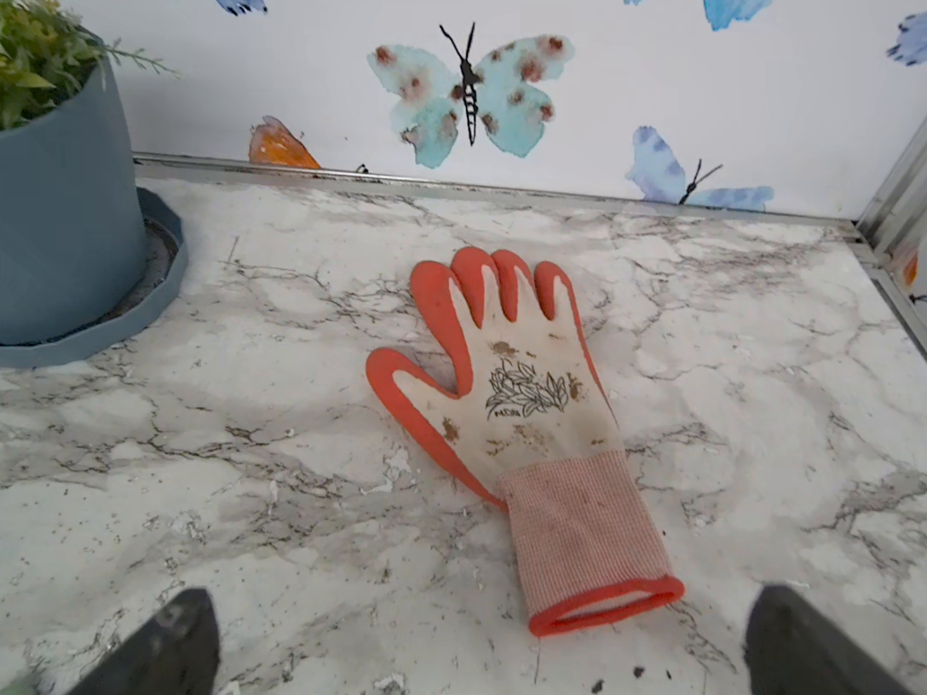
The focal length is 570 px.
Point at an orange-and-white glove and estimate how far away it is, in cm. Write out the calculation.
Location: (525, 435)
Opposite edges: (445, 265), (580, 628)
Size in the image = √((580 - 445)² + (628 - 265)²) = 387 px
Physical size ≈ 19.6 cm
Depth = focal length × physical size / size in the image = 570 × 19.6 / 387 = 28.9 cm
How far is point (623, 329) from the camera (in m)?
0.376
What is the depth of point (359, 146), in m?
0.473
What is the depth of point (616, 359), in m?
0.357
